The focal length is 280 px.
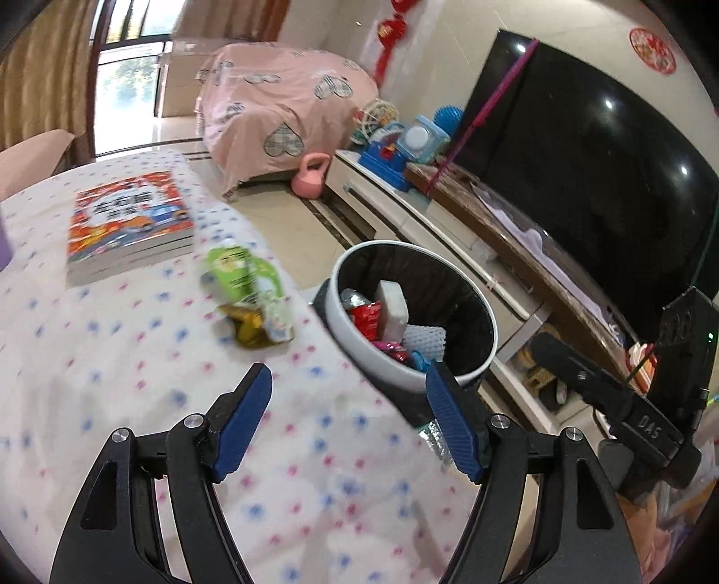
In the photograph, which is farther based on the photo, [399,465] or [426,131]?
[426,131]

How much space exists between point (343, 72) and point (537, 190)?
1.19 meters

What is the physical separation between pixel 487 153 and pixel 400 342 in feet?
3.18

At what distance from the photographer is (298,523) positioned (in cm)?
13.5

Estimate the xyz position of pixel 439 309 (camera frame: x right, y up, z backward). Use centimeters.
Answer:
(13.1, -2.0, -37.6)

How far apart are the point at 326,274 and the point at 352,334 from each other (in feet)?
2.75

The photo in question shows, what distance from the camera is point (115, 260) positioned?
0.691ft

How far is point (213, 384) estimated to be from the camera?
18.9 cm

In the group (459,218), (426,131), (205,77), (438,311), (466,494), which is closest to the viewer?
(466,494)

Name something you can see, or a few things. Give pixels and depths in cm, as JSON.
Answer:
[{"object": "yellow wrapper", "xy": [250, 326], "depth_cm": 20.5}, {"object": "white-rimmed trash bin", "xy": [488, 324], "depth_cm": 30.0}, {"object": "green snack packet", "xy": [241, 270], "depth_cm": 25.0}, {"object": "white sponge block", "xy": [392, 308], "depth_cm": 33.0}]

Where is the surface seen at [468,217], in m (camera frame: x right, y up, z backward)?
(0.408, 0.258, -0.835)

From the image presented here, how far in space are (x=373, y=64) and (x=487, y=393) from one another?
175.5 centimetres

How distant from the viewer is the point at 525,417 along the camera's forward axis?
77.2cm

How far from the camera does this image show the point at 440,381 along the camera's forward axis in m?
0.10

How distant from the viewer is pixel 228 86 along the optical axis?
114.3 cm

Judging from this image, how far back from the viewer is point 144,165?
37.3 cm

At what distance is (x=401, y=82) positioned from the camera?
1150 millimetres

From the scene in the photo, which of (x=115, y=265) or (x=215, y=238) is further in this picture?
(x=215, y=238)
